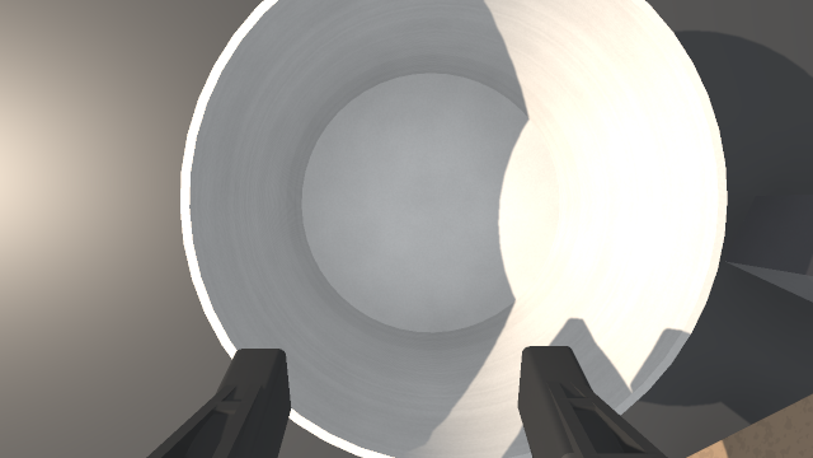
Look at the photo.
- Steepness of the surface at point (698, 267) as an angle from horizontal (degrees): 86
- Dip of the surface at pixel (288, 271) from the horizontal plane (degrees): 78
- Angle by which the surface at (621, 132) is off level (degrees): 80
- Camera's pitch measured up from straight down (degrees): 3
